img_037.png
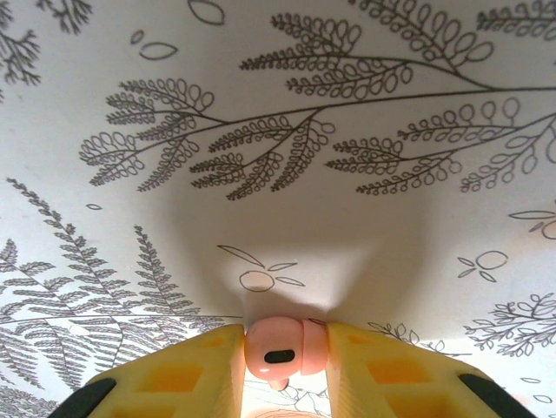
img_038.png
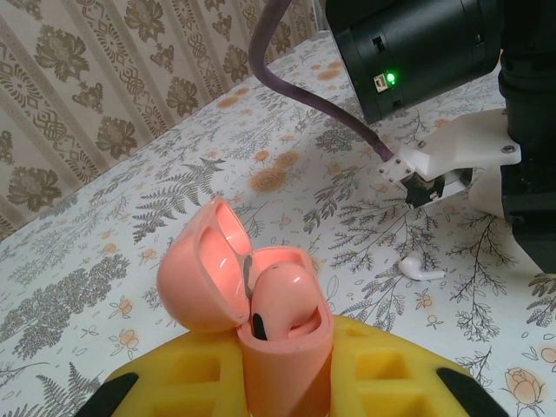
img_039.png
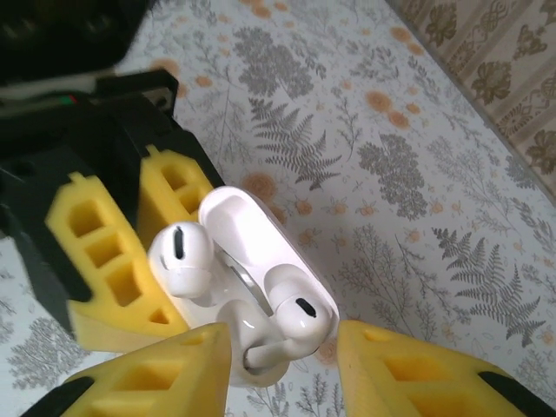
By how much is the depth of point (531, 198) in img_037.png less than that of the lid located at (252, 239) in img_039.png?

4.9 cm

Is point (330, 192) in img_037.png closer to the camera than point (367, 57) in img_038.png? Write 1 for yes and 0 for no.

1

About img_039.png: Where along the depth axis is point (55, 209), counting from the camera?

about 9.8 cm

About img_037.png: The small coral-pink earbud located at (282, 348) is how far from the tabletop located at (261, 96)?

about 6.1 cm

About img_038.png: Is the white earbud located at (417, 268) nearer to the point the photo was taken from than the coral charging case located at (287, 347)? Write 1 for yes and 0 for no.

0

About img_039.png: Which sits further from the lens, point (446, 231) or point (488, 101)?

point (488, 101)

